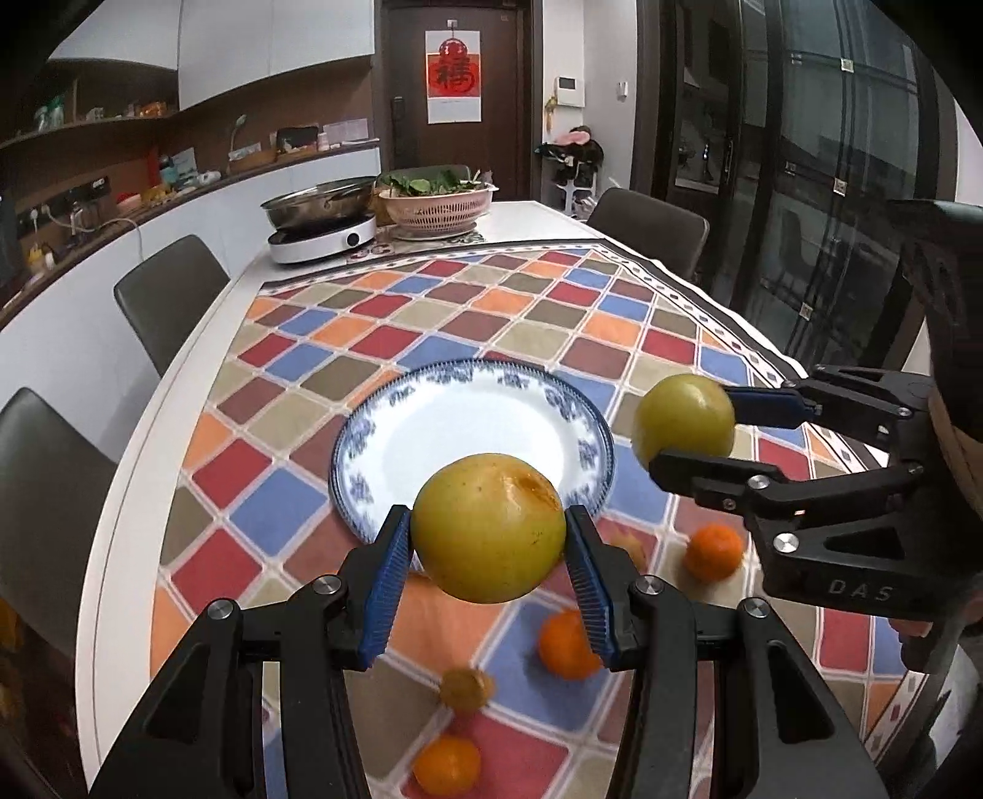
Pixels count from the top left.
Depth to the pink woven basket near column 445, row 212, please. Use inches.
26.2 in
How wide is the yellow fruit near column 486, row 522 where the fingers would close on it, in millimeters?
46 mm
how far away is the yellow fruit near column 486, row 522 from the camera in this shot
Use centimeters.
9.8 cm
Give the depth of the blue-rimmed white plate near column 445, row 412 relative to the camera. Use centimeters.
32.7 cm
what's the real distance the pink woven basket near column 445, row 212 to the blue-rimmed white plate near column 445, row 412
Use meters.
0.526 m
